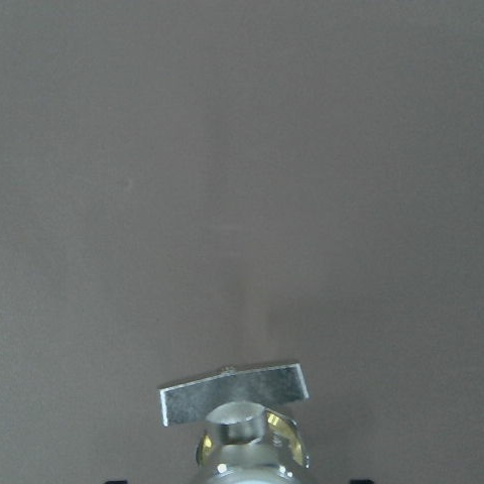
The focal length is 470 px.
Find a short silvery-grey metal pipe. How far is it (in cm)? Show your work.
Location: (237, 422)
Endpoints: (207, 425), (265, 419)
Size in pixels = √((265 − 207)² + (425 − 419)²) = 58 px
Actual size ≈ 2.0 cm
Distance = focal length × actual size / size in pixels = 470 × 2.0 / 58 = 16.2 cm
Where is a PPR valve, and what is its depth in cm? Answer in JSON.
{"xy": [250, 444], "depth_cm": 15.4}
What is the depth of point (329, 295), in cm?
20.7
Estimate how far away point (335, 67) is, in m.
0.20
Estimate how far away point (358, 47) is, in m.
0.20
